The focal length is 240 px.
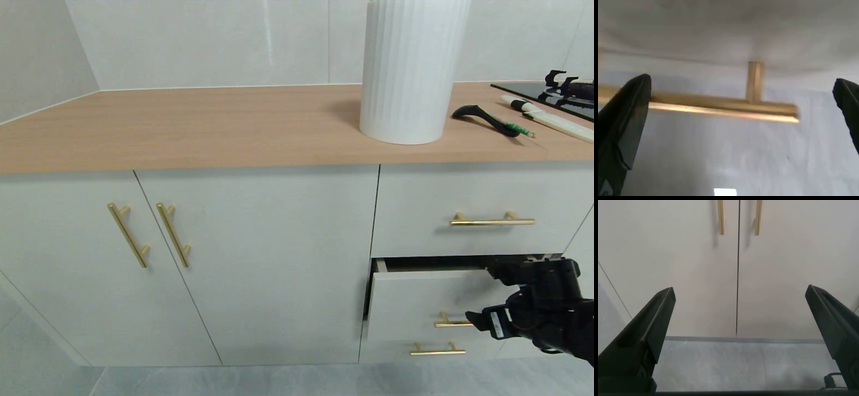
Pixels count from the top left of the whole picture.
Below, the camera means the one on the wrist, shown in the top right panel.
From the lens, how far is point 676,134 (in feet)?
1.704

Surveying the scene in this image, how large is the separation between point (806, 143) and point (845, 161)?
0.101 meters

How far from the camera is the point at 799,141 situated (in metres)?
0.551

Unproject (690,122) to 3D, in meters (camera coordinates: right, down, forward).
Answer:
(-0.080, 0.051, 0.522)

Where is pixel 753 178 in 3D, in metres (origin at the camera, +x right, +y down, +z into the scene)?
(0.054, 0.174, 0.535)

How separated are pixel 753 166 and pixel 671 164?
17.6 cm

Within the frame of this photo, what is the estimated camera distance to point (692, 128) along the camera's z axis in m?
0.523

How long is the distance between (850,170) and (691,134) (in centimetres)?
37.2

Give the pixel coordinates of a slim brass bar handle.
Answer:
(668, 104)

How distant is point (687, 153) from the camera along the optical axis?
0.522m

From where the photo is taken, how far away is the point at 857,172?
56.1 centimetres

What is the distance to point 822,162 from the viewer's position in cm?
55.4

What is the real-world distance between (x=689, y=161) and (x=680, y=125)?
0.260 feet

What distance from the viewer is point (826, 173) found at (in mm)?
554

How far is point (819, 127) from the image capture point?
1.829ft
